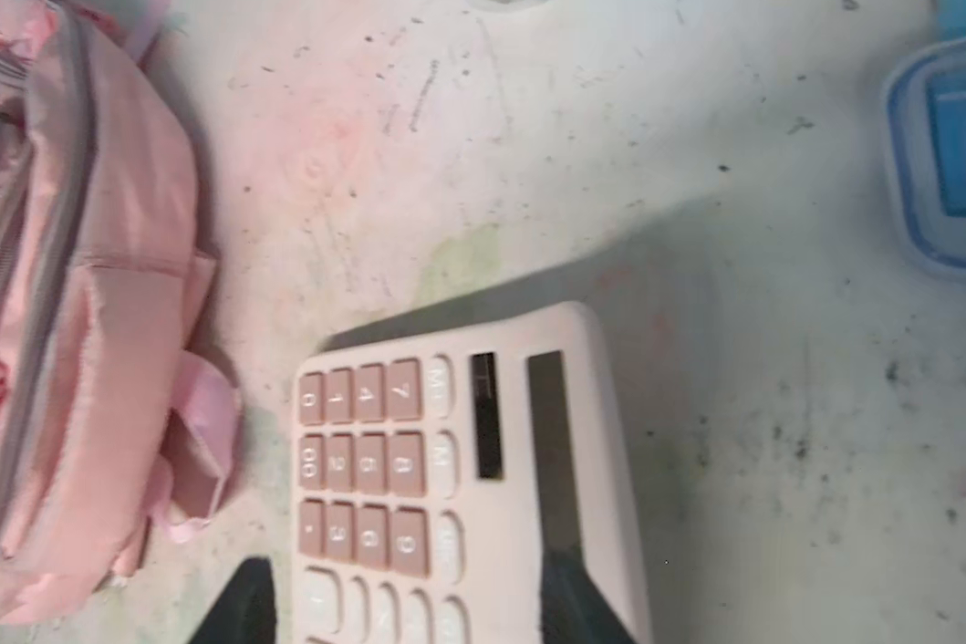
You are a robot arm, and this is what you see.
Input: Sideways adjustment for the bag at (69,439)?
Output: I'd say 13.4 centimetres left.
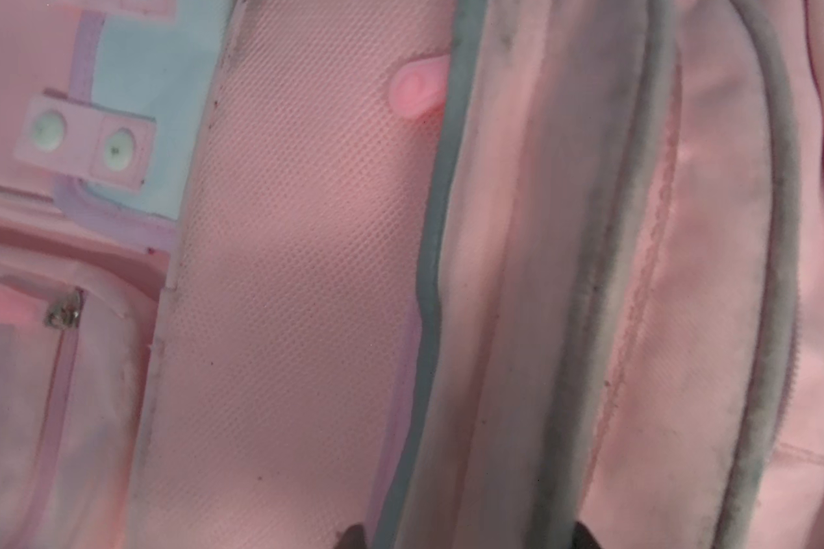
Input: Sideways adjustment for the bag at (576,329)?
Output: I'd say 2.4 centimetres right.
